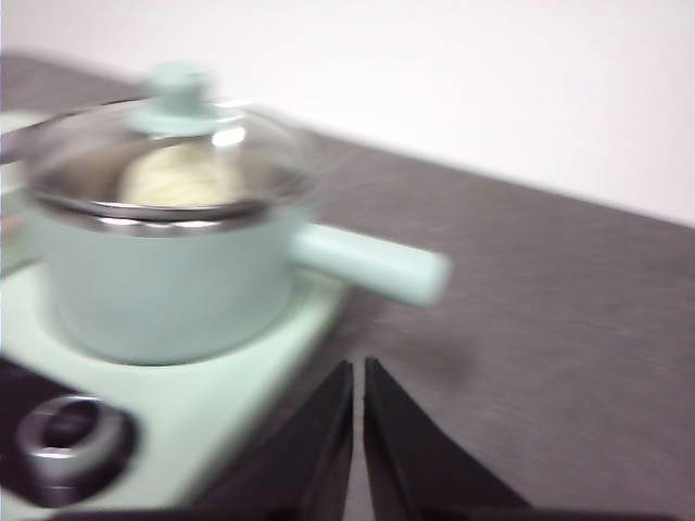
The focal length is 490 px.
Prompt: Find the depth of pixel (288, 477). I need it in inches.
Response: Roughly 2.9 inches.

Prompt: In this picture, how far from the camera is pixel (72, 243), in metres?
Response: 0.228 metres or so.

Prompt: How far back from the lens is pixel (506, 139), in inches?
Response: I'd say 26.2 inches.

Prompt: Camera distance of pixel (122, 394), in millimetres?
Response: It's roughly 244 millimetres from the lens.

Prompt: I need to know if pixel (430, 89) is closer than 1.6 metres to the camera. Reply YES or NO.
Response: YES.

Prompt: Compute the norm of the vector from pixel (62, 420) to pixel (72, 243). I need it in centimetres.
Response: Somewhere around 7.9 centimetres.

